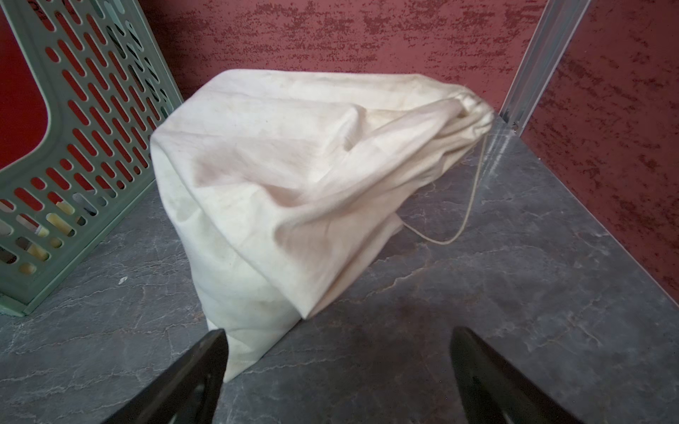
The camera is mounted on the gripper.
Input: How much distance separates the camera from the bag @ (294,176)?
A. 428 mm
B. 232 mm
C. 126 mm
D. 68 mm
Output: C
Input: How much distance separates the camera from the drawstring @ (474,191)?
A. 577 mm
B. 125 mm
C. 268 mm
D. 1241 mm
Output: C
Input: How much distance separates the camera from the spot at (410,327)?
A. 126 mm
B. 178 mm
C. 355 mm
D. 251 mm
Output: B
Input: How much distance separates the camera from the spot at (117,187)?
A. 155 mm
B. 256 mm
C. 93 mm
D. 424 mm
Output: B
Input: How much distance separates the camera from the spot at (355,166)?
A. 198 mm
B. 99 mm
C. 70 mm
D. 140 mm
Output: B
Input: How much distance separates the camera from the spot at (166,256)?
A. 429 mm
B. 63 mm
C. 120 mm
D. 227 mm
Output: D
